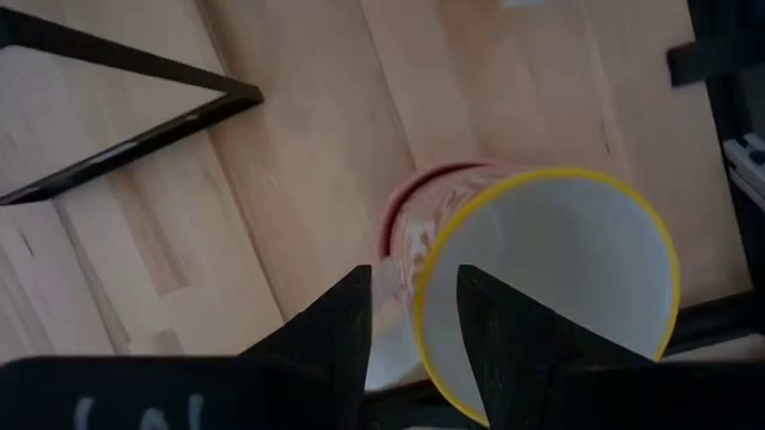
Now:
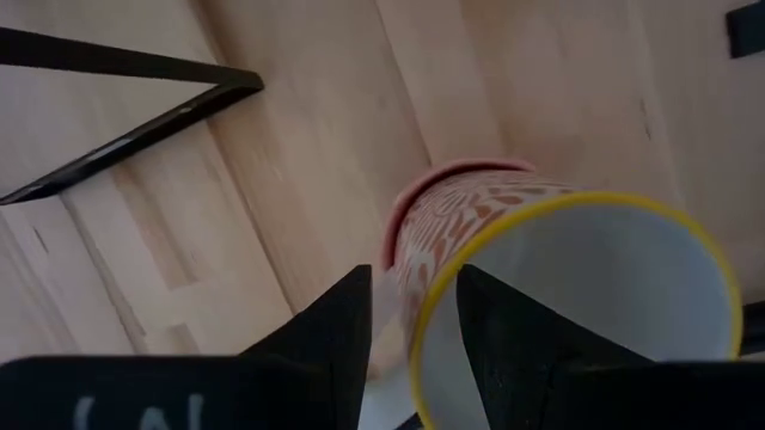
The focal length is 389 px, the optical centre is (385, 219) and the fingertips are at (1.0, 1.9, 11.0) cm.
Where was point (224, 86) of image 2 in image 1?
[228, 96]
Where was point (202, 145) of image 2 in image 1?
[202, 154]
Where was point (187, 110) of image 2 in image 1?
[193, 117]
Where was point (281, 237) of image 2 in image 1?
[275, 243]
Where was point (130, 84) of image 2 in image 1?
[139, 87]
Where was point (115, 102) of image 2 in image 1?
[124, 105]
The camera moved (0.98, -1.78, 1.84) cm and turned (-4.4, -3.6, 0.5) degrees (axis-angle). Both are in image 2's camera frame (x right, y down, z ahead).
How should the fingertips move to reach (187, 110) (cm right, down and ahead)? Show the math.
Match in image 1: (193, 117)
Lens distortion: small
With the camera's turn undone = (193, 117) rotated by (4.4, 3.6, -0.5) degrees = (218, 89)
Disparity in x = 218 - 187 = 31 px
Pixels from centre = 218 - 385 = -167 px
Depth = (focal length * move right - pixels from centre * move ahead) / disparity = (389 * 0.98 - (-167) * 1.84) / 31 = (381.22 - (-307.28)) / 31 = 688.5 / 31 = 22.2 cm
Right of the camera = (x - centre x) * depth / focal length = (187 - 385) * 22.2 / 389 = -11.3 cm
Down from the camera = (y - centre y) * depth / focal length = (110 - 219) * 22.2 / 389 = -6.2 cm
Offset = (right, down, depth) - fingertips = (-11.3, -6.2, 22.2) - (1.0, 1.9, 11.0) = (-12.3, -8.1, 11.2) cm
If I closed now, would that point be between the fingertips? no
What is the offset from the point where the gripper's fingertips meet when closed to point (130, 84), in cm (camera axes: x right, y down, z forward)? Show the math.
Match in image 1: (139, 87)
Lens distortion: small
With the camera's turn undone = (139, 87) rotated by (4.4, 3.6, -0.5) degrees = (164, 60)
Disparity in x = 164 - 130 = 34 px
Pixels from centre = 164 - 385 = -221 px
Depth = (focal length * move right - pixels from centre * move ahead) / disparity = (389 * 0.98 - (-221) * 1.84) / 34 = (381.22 - (-406.64)) / 34 = 787.86 / 34 = 23.2 cm
Right of the camera: about -15.4 cm
Down from the camera: about -8.2 cm
Offset = (right, down, depth) - fingertips = (-15.4, -8.2, 23.2) - (1.0, 1.9, 11.0) = (-16.4, -10.1, 12.2) cm
If I closed now, would that point be between the fingertips? no
